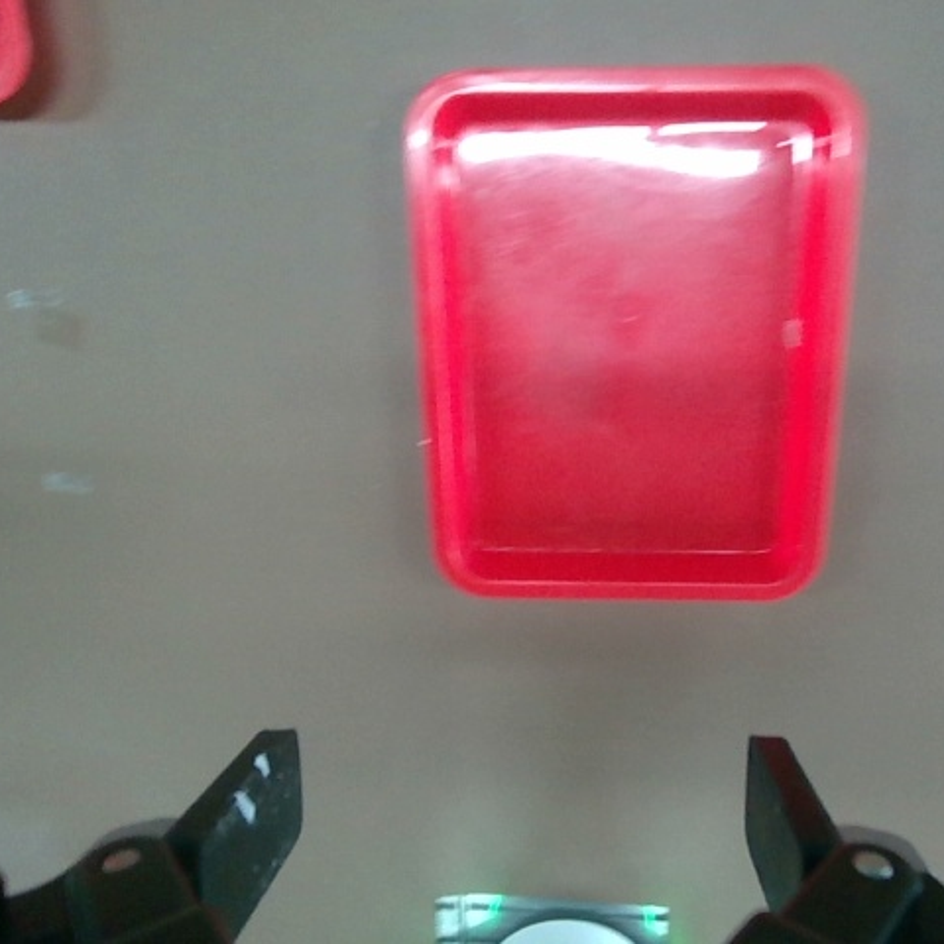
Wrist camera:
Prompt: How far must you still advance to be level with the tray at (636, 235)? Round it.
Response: ~34 centimeters

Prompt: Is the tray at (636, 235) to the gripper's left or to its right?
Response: right

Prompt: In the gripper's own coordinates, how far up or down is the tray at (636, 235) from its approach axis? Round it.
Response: 17 centimeters up

